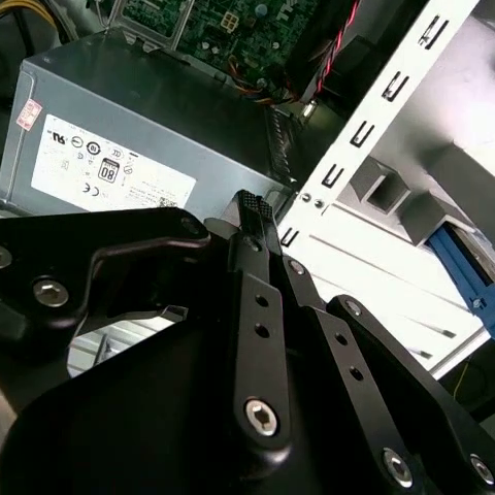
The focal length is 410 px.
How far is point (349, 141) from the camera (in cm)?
17.6
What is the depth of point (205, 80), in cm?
29.6
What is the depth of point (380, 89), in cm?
16.4
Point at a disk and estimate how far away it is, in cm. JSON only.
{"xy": [476, 291], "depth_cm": 28.6}
